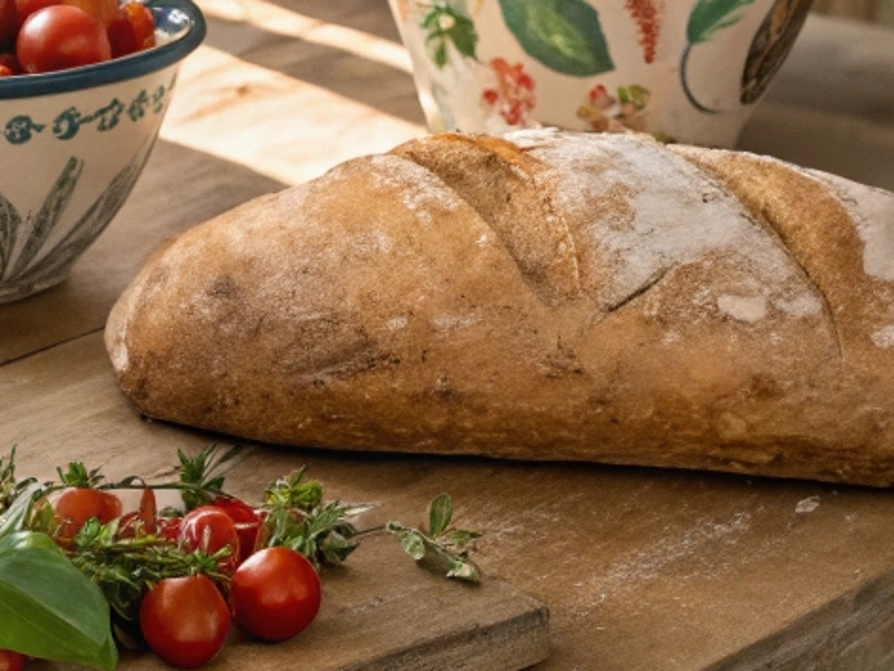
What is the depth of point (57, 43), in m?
2.23
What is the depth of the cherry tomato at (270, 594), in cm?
197.7
